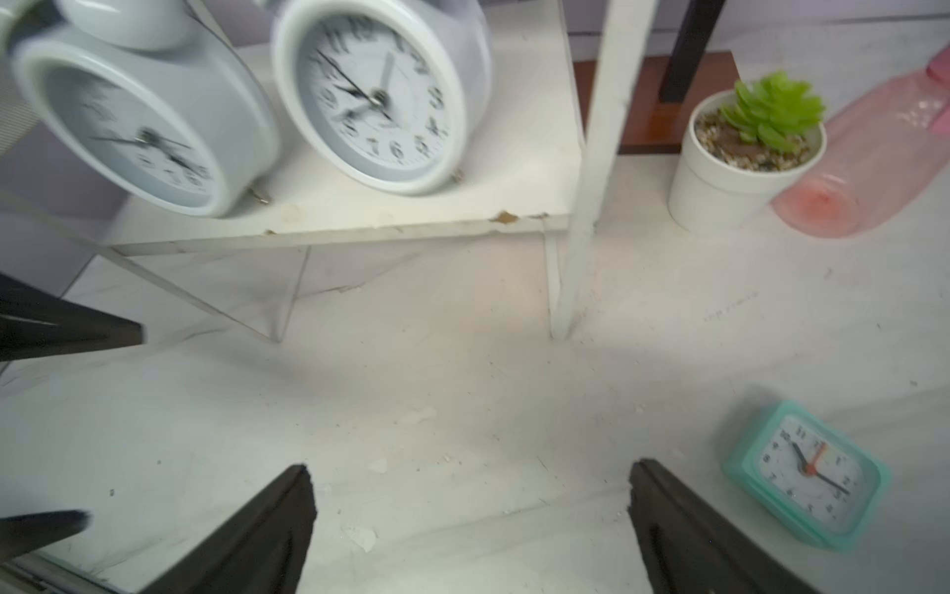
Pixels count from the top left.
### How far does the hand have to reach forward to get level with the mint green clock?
80 mm.

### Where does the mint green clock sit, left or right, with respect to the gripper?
Right.

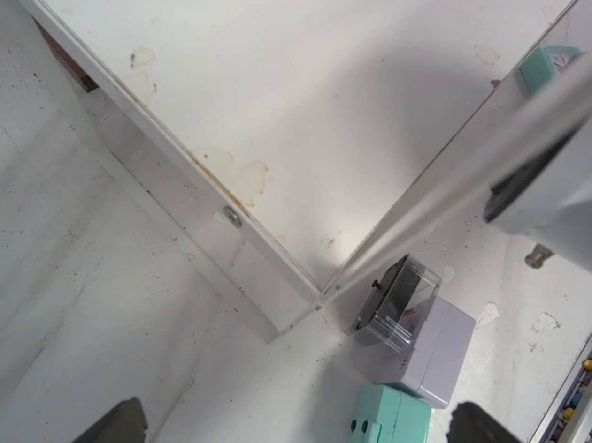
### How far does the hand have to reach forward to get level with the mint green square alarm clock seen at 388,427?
53 mm.

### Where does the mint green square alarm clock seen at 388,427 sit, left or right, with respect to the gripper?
Right.

